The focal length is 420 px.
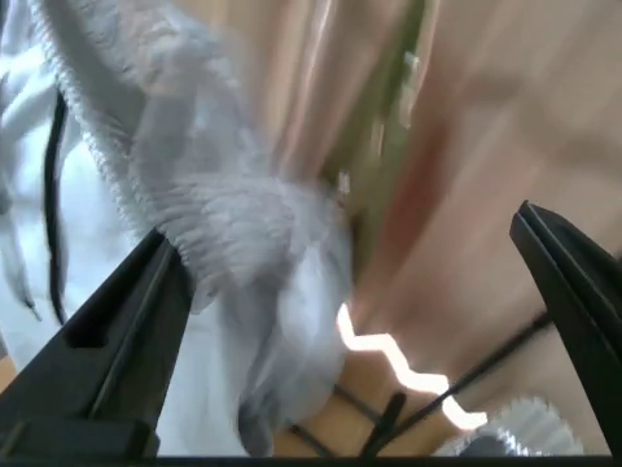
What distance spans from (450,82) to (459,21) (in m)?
0.088

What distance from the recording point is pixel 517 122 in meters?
0.612

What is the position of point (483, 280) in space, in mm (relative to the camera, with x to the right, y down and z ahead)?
(365, 100, 869)

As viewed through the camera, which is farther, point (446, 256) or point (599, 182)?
point (446, 256)

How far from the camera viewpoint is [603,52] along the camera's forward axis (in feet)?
1.644

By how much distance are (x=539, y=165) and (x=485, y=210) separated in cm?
13.2

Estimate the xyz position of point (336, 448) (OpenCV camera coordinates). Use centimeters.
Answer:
(6.3, 52.6, 102.8)

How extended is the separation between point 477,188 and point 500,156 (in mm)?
77

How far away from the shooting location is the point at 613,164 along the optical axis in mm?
587

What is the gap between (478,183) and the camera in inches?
28.18

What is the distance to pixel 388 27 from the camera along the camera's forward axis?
0.649 meters

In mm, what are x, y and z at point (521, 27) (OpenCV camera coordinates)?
(273, -266, 528)

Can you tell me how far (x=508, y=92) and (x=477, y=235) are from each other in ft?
0.957

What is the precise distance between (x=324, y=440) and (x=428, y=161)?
717 mm

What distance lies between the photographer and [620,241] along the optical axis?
2.178 ft

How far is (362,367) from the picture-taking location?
1143mm

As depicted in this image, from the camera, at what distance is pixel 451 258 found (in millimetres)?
868

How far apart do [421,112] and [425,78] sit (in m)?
0.058

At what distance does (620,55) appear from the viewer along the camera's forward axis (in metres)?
0.495
